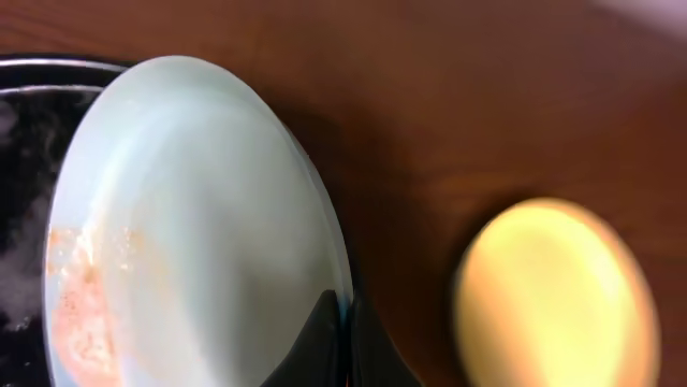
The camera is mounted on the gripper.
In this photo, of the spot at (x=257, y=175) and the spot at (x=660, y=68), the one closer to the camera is the spot at (x=257, y=175).
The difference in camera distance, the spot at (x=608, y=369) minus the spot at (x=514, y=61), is -10.4 cm.
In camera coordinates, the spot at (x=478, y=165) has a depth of 33.7 cm.
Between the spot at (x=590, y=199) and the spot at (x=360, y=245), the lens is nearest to the spot at (x=360, y=245).
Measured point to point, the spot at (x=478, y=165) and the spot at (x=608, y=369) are 20.7 cm apart.
